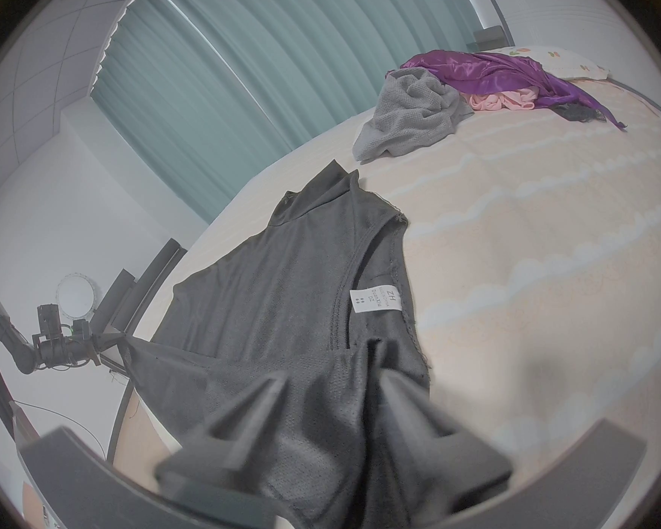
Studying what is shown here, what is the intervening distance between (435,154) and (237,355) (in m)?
0.337

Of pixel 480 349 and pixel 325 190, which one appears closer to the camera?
pixel 480 349

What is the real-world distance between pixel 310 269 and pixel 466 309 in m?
0.139

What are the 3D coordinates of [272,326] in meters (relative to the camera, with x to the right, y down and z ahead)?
(-0.053, 0.057, 0.170)

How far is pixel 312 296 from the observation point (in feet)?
0.551

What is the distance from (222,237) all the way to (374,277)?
1.806ft

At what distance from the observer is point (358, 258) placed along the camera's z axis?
16.4cm

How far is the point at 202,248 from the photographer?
652 mm

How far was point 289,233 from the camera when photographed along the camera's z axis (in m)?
0.277

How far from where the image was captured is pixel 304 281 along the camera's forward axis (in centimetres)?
18.8

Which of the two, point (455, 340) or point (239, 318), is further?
point (239, 318)

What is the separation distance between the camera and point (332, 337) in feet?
0.414

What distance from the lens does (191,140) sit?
1514mm

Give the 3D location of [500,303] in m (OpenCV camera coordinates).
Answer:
(0.097, 0.021, 0.089)

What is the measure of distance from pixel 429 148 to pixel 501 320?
0.261 meters

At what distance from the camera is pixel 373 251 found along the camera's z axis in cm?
15.9

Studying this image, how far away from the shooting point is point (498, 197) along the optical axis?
0.130 metres

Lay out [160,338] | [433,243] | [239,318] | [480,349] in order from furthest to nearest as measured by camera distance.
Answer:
[160,338] → [239,318] → [433,243] → [480,349]

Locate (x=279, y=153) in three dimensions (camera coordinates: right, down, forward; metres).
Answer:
(-0.444, -0.974, 1.558)

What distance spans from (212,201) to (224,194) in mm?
238

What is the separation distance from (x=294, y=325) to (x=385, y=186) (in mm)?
192

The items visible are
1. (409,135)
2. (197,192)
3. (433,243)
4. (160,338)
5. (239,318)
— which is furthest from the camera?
(197,192)

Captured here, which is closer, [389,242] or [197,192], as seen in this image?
[389,242]
